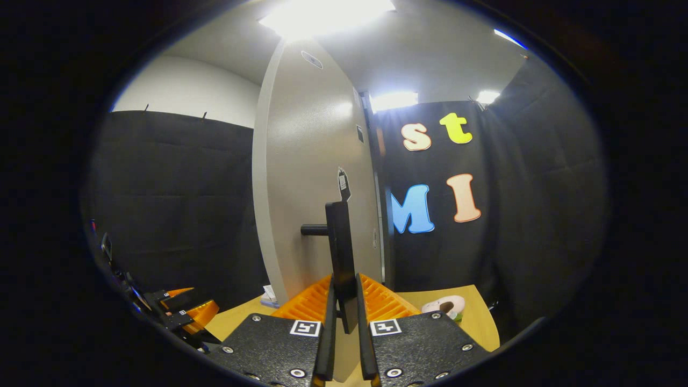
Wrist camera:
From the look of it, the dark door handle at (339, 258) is 5 inches from the camera.
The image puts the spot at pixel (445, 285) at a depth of 28 inches.
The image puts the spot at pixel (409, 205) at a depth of 34 inches.
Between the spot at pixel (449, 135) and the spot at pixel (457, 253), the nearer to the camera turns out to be the spot at pixel (457, 253).
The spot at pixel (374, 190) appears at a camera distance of 17 inches.
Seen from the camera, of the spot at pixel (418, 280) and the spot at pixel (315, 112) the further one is the spot at pixel (418, 280).
